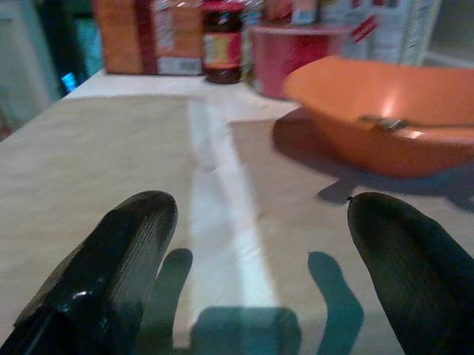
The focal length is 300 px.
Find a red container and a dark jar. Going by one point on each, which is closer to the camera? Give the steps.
Red container: at (274, 59), depth ≈ 37.0 cm
Dark jar: at (223, 22), depth ≈ 41.8 cm
Comparison: 37.0 < 41.8
Closer to the camera: red container
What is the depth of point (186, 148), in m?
0.267
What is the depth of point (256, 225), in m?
0.181
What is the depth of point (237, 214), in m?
0.189
